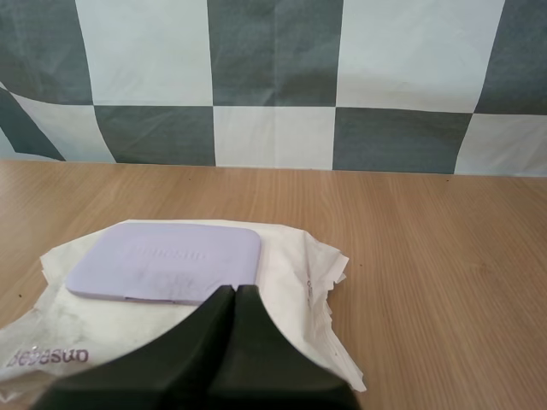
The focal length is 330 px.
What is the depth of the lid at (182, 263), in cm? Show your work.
Actual span ≈ 11.0 cm
Edges: (82, 258), (257, 268)
Span in pixels = √((257 - 82)² + (268 - 258)²) = 175 px
Depth = focal length × actual span / span in pixels = 330 × 11.0 / 175 = 20.7 cm
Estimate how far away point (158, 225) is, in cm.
23.5
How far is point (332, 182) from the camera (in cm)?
41.1
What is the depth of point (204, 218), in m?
0.357
